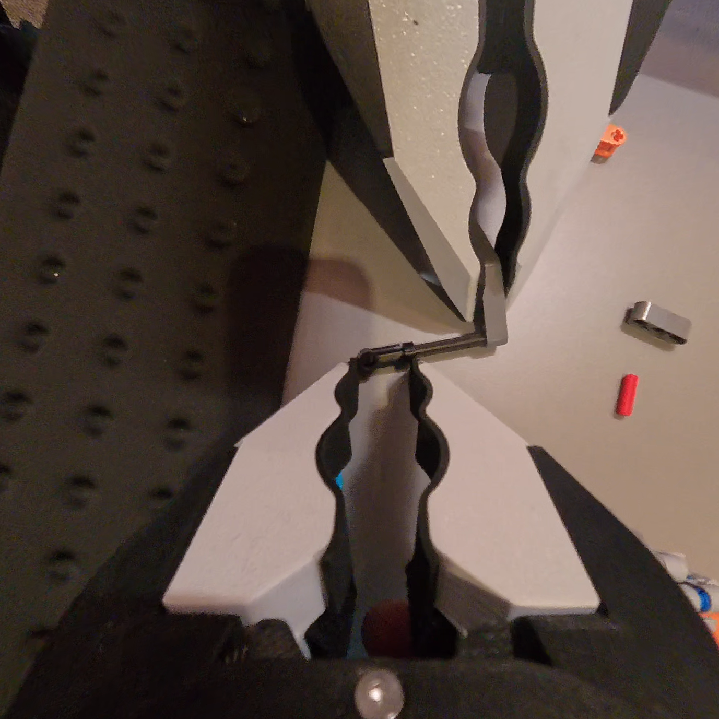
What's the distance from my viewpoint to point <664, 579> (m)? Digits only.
0.060
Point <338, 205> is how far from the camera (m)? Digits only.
0.171
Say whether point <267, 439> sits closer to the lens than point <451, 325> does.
Yes
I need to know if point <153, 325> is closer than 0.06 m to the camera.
No
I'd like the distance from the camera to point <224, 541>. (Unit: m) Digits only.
0.070
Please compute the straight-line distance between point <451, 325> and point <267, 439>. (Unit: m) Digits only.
0.093
